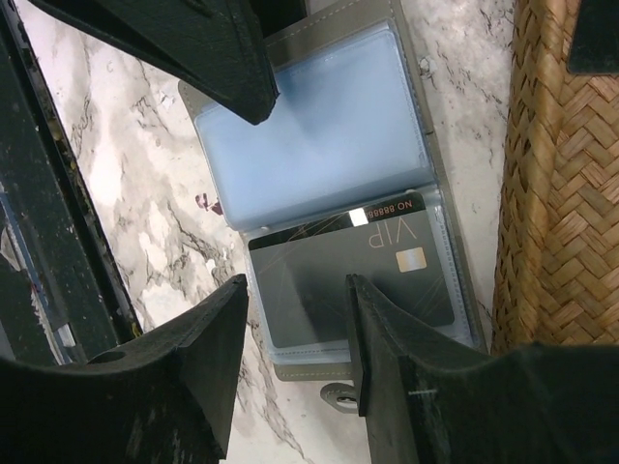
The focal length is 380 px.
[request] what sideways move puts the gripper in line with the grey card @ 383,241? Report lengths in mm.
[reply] 35 mm right
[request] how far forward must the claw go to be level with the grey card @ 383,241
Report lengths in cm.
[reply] 1.7 cm
